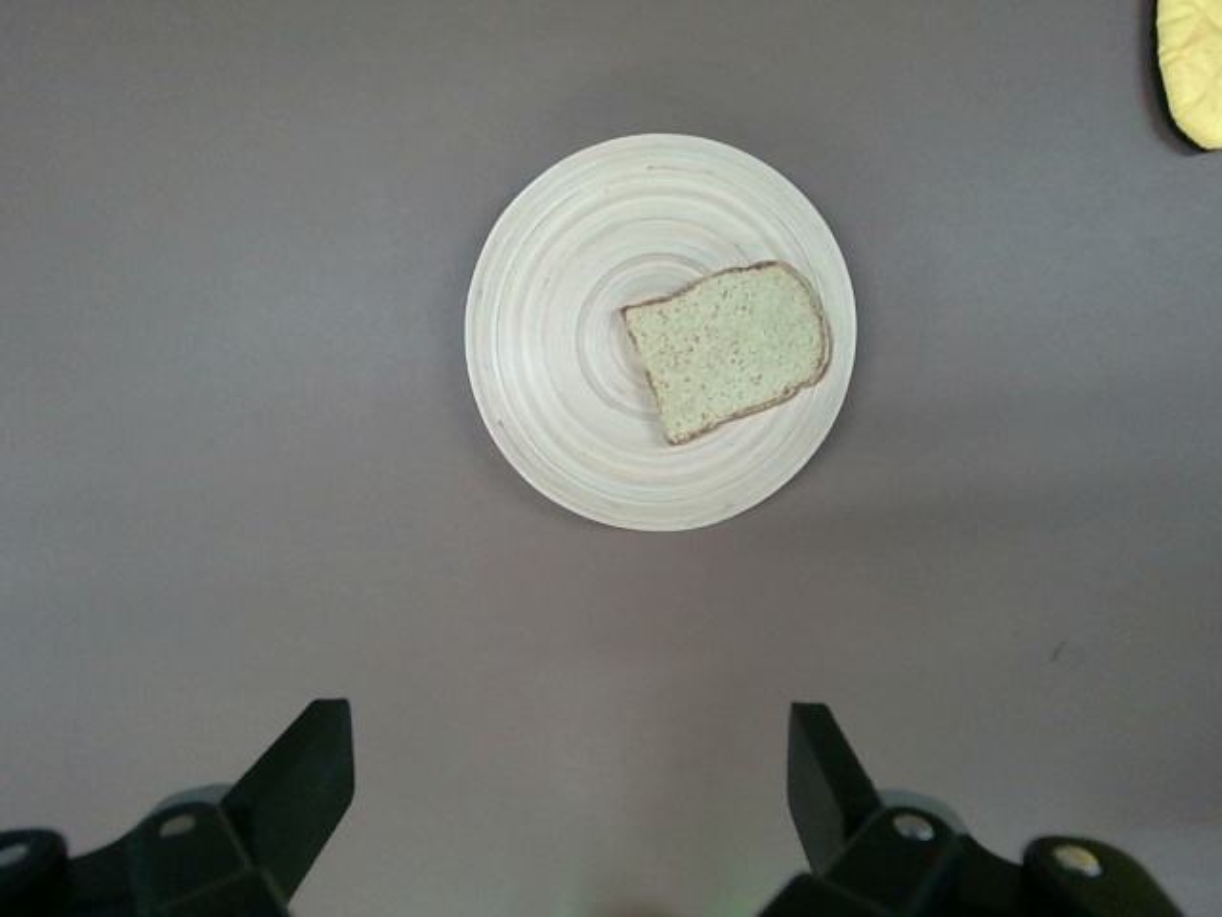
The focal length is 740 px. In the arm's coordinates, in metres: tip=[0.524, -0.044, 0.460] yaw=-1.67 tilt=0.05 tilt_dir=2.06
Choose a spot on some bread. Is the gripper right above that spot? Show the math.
Bread: at (732, 344)
Where the gripper would land: (629, 478)
Gap right in the picture ≈ 0.081 m
Gap up in the picture ≈ 0.106 m
Picture right, in the arm's axes = (cos(yaw), sin(yaw)) = (cos(-1.67), sin(-1.67)) = (-0.099, -0.995)
Picture up, in the arm's axes = (-sin(yaw), cos(yaw)) = (0.995, -0.099)
Move = gap right × picture right + gap up × picture up = 0.081 × (-0.099, -0.995) + 0.106 × (0.995, -0.099) = (0.097, -0.091) m
Goal = tip + move = (0.524, -0.044) + (0.097, -0.091) = (0.621, -0.135) m
Distance to move = √(0.097² + (-0.091)²) = 0.133 m
Lined up (within 0.02 m)? 0.133 ≥ 0.02, so no
